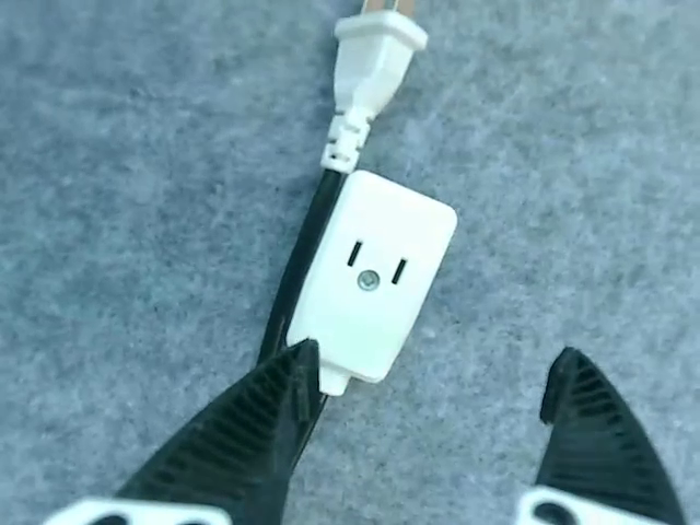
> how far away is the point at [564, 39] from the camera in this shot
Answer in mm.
137 mm
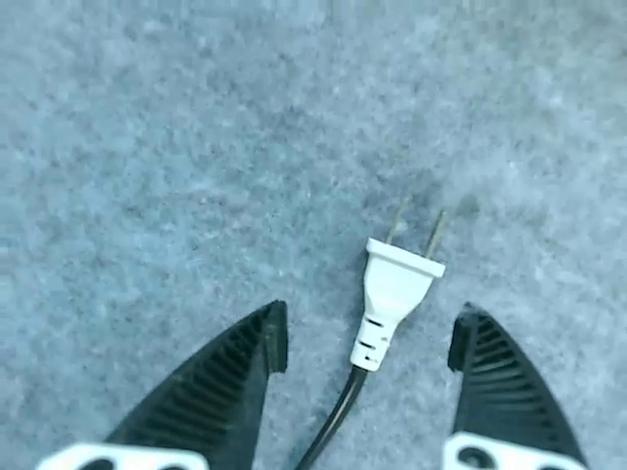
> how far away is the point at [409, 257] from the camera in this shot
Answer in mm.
128 mm
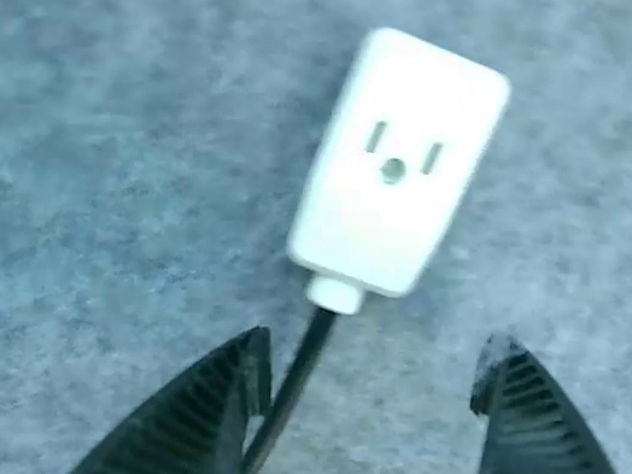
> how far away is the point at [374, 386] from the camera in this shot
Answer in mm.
135 mm
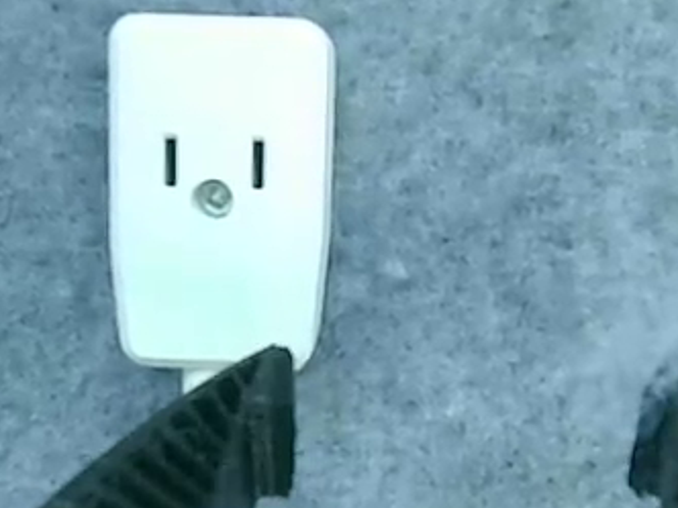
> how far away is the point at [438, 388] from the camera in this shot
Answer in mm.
147 mm
